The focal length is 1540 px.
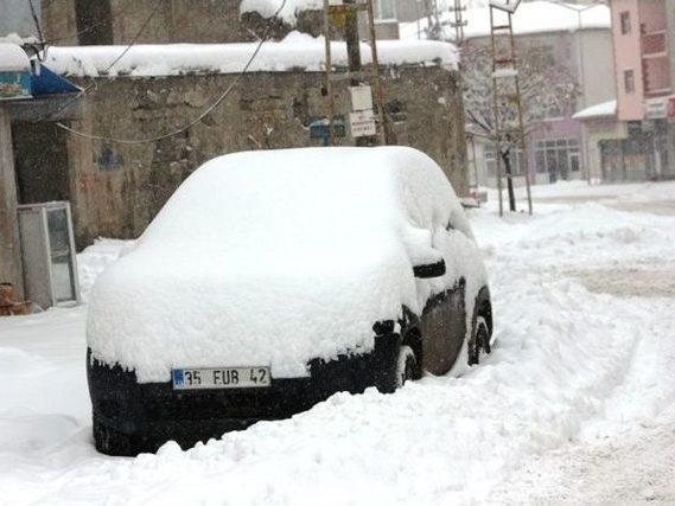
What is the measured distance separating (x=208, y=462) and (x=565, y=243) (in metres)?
20.8

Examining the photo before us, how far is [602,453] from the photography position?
7.54 metres

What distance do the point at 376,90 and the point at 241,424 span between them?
1453 cm

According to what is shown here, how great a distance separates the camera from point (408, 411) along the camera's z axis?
749 cm

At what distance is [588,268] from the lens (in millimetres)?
21719

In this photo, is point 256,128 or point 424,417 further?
point 256,128

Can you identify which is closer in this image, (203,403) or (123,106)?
(203,403)

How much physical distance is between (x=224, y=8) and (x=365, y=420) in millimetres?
27560

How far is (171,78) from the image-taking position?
1074 inches

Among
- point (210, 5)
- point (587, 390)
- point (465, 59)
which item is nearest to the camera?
point (587, 390)

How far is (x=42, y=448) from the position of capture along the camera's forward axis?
28.6 ft

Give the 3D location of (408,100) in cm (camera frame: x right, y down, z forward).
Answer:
(149, -320, 3214)

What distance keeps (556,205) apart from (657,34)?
2797 centimetres

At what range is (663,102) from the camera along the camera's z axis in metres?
71.2

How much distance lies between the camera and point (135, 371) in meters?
8.11

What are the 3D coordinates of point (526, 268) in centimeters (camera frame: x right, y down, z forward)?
(266, 22, 2168)

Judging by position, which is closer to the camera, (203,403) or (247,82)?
(203,403)

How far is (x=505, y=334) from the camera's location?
11.7m

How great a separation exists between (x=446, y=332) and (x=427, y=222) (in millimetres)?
732

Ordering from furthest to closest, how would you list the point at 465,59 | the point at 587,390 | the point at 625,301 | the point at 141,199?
the point at 465,59
the point at 141,199
the point at 625,301
the point at 587,390

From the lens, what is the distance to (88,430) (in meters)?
8.93

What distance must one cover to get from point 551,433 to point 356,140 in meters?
14.2

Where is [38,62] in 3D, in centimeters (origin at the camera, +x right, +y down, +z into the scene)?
(-339, -216, 1747)
